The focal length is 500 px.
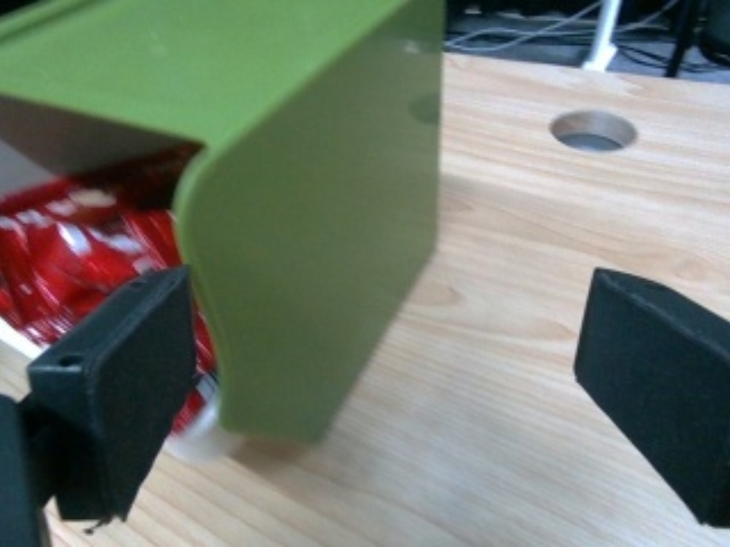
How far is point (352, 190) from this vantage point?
14.9 centimetres

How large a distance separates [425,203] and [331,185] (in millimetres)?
89

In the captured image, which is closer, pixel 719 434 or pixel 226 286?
pixel 719 434

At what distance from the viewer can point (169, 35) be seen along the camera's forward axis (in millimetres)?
152

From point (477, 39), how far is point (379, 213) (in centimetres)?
196.7

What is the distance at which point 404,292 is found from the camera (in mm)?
227

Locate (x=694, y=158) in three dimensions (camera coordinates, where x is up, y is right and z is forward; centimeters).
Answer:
(6.6, 18.7, 29.1)

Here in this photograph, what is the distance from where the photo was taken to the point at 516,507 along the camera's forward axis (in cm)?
16.7

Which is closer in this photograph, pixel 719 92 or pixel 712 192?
pixel 712 192

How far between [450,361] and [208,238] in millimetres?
137

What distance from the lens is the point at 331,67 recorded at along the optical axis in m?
0.12

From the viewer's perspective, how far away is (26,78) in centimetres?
13.3

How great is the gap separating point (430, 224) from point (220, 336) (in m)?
0.14

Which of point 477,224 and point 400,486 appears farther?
point 477,224

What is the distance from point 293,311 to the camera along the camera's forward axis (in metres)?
0.14

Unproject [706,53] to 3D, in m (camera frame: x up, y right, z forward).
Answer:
(0.355, 0.547, 0.825)

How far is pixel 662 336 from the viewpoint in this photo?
7.8 cm

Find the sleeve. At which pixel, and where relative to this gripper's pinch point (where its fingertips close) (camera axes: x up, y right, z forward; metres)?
[311,192], offset (0.027, -0.016, 0.015)
